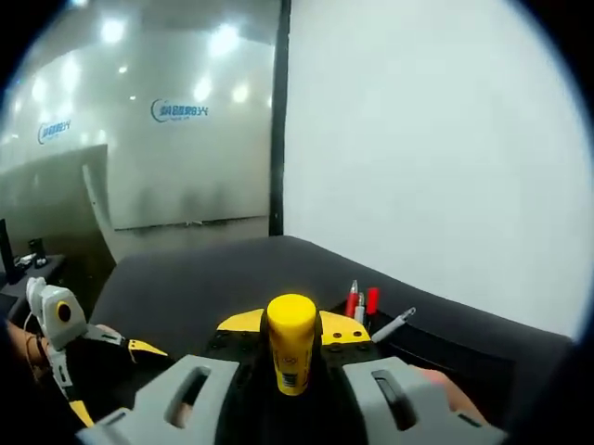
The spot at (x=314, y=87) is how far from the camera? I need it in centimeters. 62.0 centimeters
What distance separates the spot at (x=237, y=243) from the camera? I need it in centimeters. 73.0 centimeters
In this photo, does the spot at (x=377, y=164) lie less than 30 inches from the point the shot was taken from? Yes
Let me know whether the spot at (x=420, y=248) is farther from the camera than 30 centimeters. Yes
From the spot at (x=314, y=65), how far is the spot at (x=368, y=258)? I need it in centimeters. 74.4 centimeters
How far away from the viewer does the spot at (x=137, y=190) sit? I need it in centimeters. 56.5 centimeters
